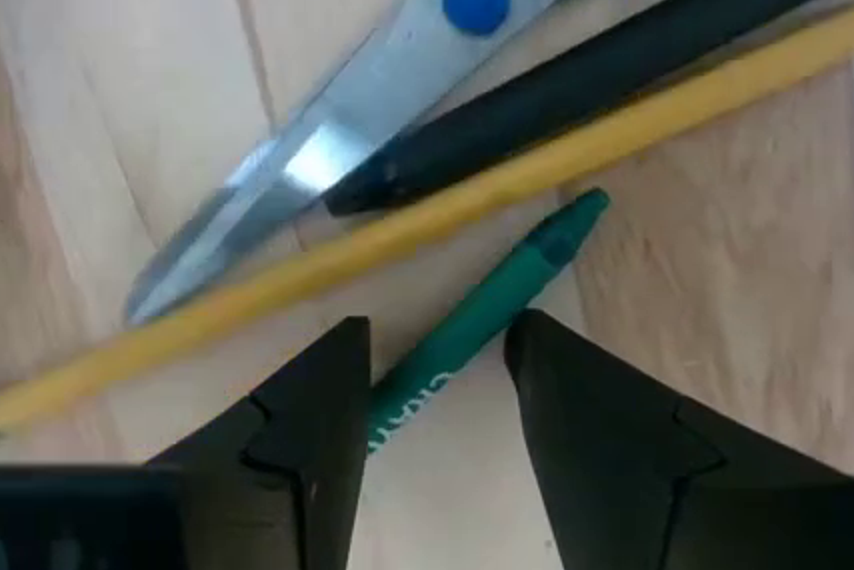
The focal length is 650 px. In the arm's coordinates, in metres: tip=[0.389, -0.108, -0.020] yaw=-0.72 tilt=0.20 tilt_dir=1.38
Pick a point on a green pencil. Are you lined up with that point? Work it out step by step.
Green pencil: pixel (489, 319)
Going straight down, the gripper lands at: (449, 347)
Gap right in the picture ≈ 0.006 m
Gap up in the picture ≈ 0.010 m
Picture right, in the arm's axes = (cos(yaw), sin(yaw)) = (cos(-0.72), sin(-0.72)) = (0.752, -0.659)
Picture up, in the arm's axes = (-sin(yaw), cos(yaw)) = (0.659, 0.752)
Move = gap right × picture right + gap up × picture up = 0.006 × (0.752, -0.659) + 0.010 × (0.659, 0.752) = (0.011, 0.004) m
New position = tip + move = (0.389, -0.108) + (0.011, 0.004) = (0.400, -0.104) m
Distance to move = √(0.011² + 0.004²) = 0.012 m
Lined up (within 0.02 m)? 0.012 < 0.02, so yes
